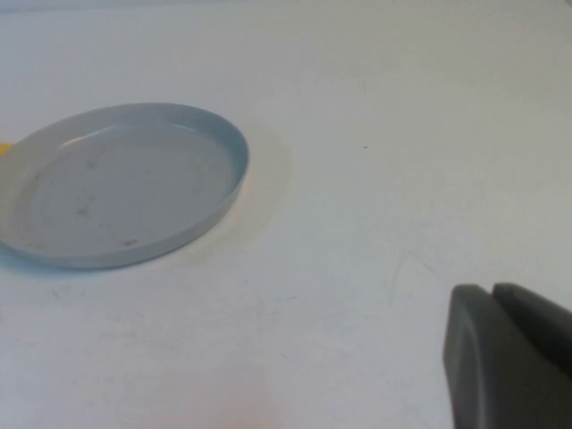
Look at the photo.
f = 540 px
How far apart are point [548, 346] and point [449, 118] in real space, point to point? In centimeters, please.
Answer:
39.3 centimeters
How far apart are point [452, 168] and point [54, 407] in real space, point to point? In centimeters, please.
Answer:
30.0 centimeters
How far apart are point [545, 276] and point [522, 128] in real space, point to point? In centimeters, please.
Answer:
17.0 centimeters
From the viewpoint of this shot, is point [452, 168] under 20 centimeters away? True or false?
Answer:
false
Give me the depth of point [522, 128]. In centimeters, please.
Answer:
43.8 centimeters
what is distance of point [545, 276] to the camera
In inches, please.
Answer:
12.3 inches
